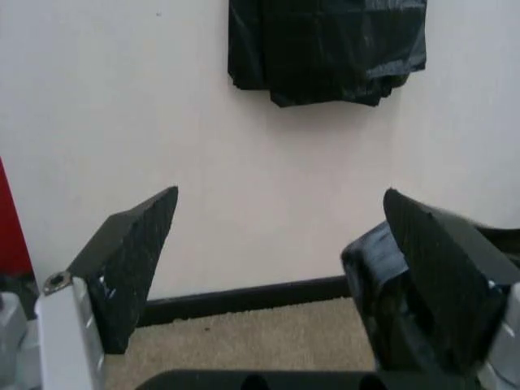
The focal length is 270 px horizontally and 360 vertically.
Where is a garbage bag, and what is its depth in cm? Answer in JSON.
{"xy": [305, 50], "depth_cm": 43.9}
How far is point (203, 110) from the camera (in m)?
0.488
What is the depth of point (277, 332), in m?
0.620
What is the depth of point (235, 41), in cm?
44.2
